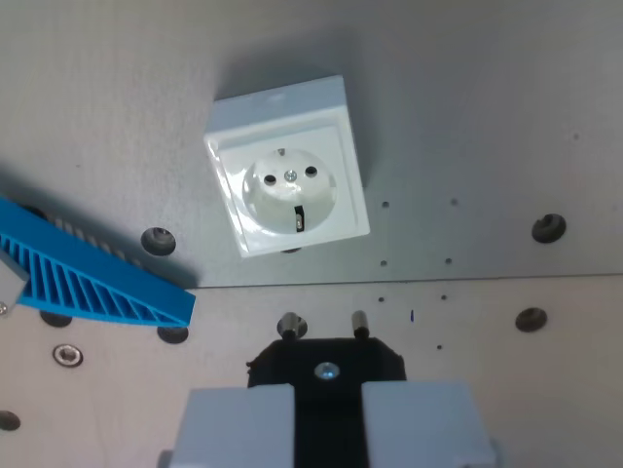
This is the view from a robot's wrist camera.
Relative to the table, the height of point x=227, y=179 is 4.7 centimeters.
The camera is 26.8 centimeters above the table.
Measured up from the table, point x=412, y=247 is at 0.0 centimeters.
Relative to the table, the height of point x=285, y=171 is 3.5 centimeters.
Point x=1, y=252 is 3.3 centimeters above the table.
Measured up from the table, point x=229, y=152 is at 4.6 centimeters.
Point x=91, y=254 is 1.6 centimeters above the table.
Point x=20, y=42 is 0.0 centimeters above the table.
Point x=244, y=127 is 4.2 centimeters above the table.
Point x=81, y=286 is 3.2 centimeters above the table.
